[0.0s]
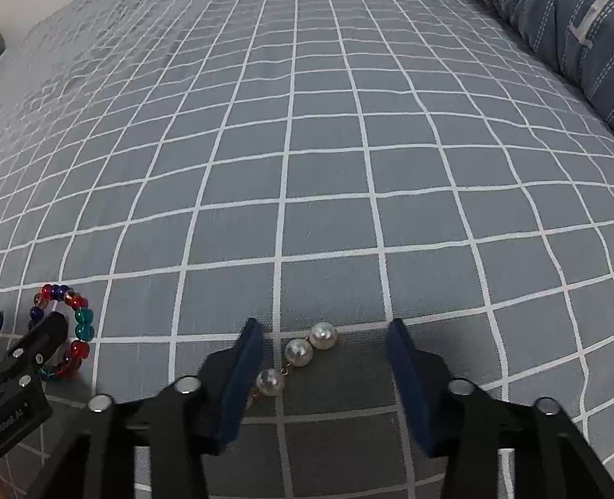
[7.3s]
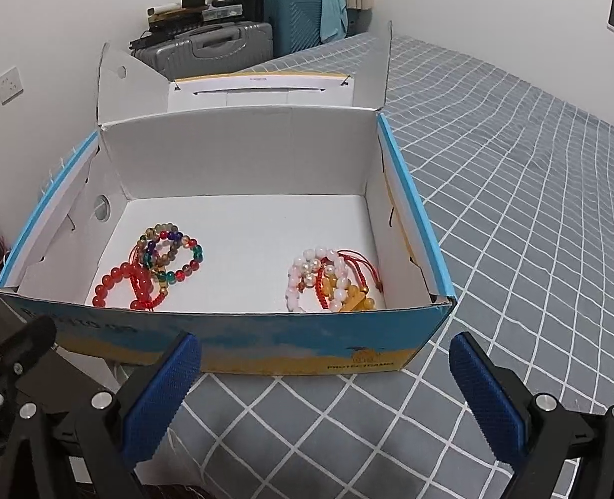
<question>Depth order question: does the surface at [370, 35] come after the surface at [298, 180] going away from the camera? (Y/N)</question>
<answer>Y.</answer>
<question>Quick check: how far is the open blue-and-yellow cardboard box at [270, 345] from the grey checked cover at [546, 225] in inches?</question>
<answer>Just about 17.6 inches.</answer>
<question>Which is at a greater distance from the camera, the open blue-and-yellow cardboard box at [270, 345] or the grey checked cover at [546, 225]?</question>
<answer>the grey checked cover</answer>
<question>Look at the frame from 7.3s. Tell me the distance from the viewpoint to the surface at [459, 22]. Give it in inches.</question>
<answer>It's roughly 32.9 inches from the lens.</answer>
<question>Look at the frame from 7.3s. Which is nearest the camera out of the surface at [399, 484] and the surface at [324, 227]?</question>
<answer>The surface at [399, 484] is nearer.</answer>
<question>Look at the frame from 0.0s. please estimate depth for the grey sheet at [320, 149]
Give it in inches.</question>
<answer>Estimated at 7.3 inches.</answer>
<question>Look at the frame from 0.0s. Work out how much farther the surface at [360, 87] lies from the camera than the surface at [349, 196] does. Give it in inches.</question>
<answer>By about 2.3 inches.</answer>
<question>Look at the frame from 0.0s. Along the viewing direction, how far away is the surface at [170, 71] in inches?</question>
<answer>10.8 inches or so.</answer>
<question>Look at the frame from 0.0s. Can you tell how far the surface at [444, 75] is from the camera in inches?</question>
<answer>Maybe 9.1 inches.</answer>
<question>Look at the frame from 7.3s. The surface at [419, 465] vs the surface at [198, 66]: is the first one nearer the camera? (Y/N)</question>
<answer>Y.</answer>
